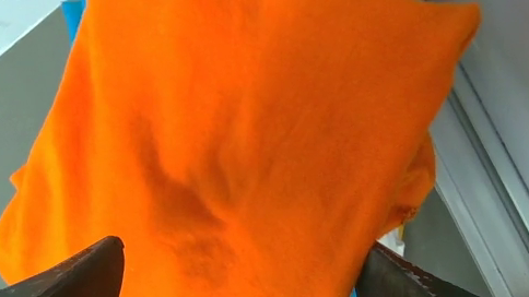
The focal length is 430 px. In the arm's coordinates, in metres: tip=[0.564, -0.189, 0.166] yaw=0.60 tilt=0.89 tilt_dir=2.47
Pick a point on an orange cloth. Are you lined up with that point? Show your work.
Orange cloth: pixel (251, 95)
Going straight down, the gripper lands at: (242, 243)
Gap right in the picture ~ 0.004 m
Gap up in the picture ~ 0.052 m
Picture right, in the arm's axes = (cos(yaw), sin(yaw)) = (cos(0.60), sin(0.60)) = (0.825, 0.565)
Picture up, in the arm's axes = (-sin(yaw), cos(yaw)) = (-0.565, 0.825)
Move = gap right * picture right + gap up * picture up = 0.004 * (0.825, 0.565) + 0.052 * (-0.565, 0.825) = (-0.026, 0.045) m
Target = tip + move = (0.564, -0.189) + (-0.026, 0.045) = (0.538, -0.144) m
Distance to move = sqrt((-0.026)**2 + 0.045**2) = 0.052 m
Lined up (within 0.02 m)? 0.052 >= 0.02, so no
